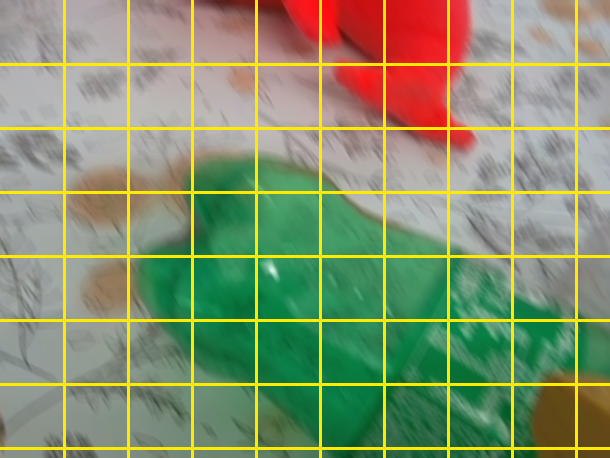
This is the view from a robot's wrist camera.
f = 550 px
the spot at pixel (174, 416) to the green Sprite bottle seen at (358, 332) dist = 67 mm.
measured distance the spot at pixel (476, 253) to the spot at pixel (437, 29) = 101 mm.
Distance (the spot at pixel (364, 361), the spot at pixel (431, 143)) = 148 mm.
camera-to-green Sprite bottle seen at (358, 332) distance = 122 mm.
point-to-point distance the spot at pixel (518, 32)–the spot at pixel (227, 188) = 250 mm.
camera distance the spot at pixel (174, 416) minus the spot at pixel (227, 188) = 21 mm.
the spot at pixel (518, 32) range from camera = 316 mm.
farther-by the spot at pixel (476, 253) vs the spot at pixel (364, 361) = 92 mm.
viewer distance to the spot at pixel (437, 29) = 243 mm.
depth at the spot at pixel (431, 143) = 245 mm.
